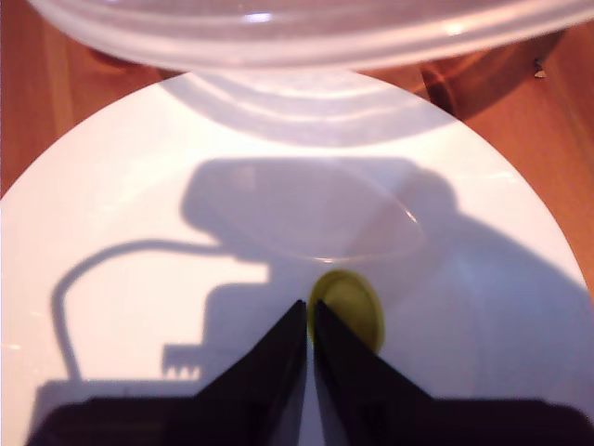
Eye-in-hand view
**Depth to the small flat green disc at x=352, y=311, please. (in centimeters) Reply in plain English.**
The range from the camera to the small flat green disc at x=352, y=311 is 14.2 cm.

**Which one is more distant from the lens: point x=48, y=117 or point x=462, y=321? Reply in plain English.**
Measured from the camera, the farther of point x=48, y=117 and point x=462, y=321 is point x=48, y=117.

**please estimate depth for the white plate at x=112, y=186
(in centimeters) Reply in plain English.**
The estimated depth of the white plate at x=112, y=186 from the camera is 15.1 cm.

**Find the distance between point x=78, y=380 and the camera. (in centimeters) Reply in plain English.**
The picture puts point x=78, y=380 at a depth of 14.1 cm.

